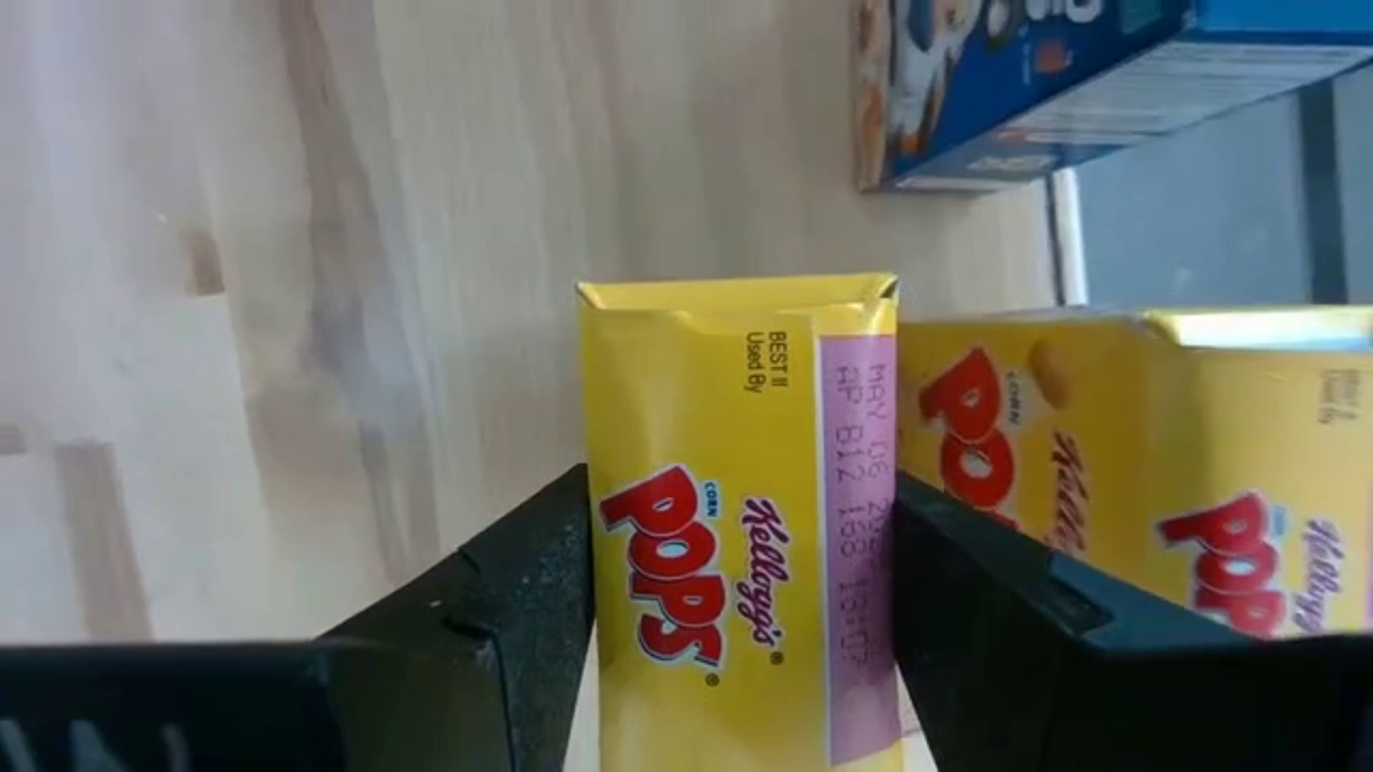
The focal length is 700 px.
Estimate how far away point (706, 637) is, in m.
0.088
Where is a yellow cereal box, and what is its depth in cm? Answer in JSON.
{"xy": [736, 367], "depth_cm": 8.6}
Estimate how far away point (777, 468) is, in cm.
8.6
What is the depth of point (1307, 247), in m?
1.106
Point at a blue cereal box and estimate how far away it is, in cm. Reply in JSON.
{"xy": [1013, 86], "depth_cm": 13.2}
